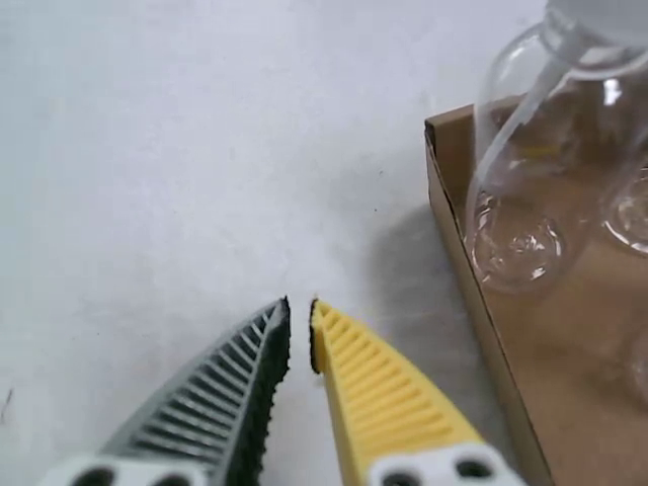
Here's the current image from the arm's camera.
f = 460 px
Input: How far away from the viewer does the point at <380, 189> sit?
[A] 214 mm [B] 810 mm [C] 416 mm
Output: A
Input: What distance is there between the point at <628, 303> and the point at <213, 309>?
[A] 53 mm [B] 164 mm [C] 30 mm [D] 93 mm
Output: B
Input: Can you tell me whether the point at <471, 83> or the point at <628, 303> is closer to the camera?
[A] the point at <471, 83> [B] the point at <628, 303>
Output: B
